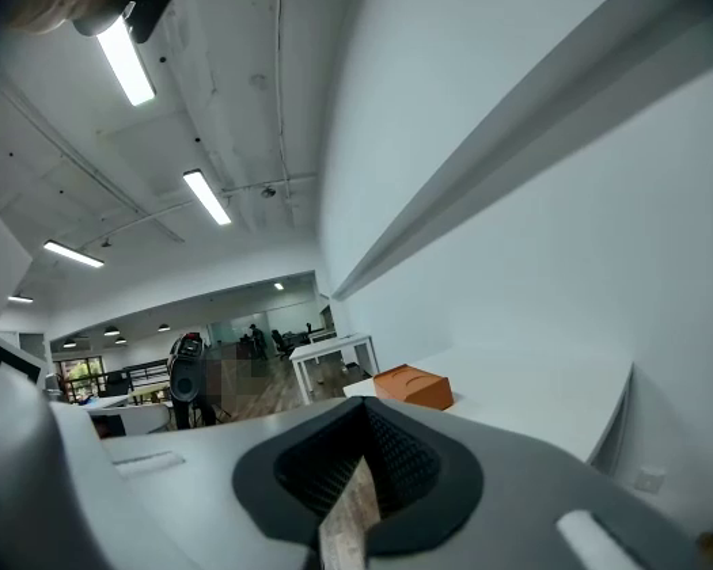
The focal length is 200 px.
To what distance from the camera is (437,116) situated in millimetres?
594

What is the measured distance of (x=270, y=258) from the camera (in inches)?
163.36

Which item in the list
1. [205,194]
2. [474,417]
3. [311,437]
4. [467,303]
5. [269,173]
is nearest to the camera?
[311,437]

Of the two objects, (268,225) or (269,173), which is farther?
(268,225)

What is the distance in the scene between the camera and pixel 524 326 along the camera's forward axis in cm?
59.7

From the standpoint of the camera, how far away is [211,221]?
3.39 m

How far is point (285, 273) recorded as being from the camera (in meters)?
4.20

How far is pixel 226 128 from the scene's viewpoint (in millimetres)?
1752

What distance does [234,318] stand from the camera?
459.2cm

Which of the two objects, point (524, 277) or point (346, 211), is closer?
point (524, 277)

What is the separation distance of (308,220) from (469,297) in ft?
13.13

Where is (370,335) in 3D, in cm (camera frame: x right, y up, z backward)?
(17.2, -66.0, -259.3)

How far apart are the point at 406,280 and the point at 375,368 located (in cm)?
162.4

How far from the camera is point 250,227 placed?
13.024 ft

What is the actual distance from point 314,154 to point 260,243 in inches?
92.28

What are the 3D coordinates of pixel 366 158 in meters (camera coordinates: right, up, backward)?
(0.056, 0.850, -1.257)

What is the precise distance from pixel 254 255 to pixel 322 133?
2.80 metres

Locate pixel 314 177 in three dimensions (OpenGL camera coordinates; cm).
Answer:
(-65.0, 164.8, -293.3)

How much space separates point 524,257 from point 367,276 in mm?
1736

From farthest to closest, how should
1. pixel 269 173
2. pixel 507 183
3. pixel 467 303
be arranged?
pixel 269 173, pixel 467 303, pixel 507 183

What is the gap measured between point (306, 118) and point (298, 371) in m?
2.94

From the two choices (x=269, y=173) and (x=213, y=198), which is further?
(x=269, y=173)

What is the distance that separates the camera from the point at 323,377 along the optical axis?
3.83m
